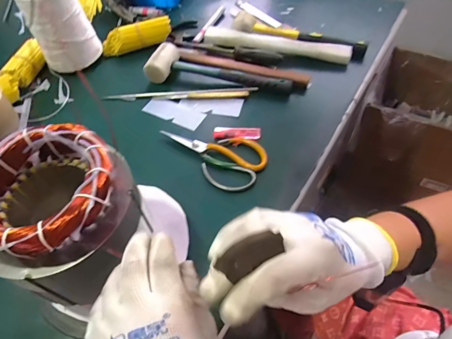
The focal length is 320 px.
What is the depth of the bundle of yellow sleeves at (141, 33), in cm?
70.0
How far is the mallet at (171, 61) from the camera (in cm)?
62.0
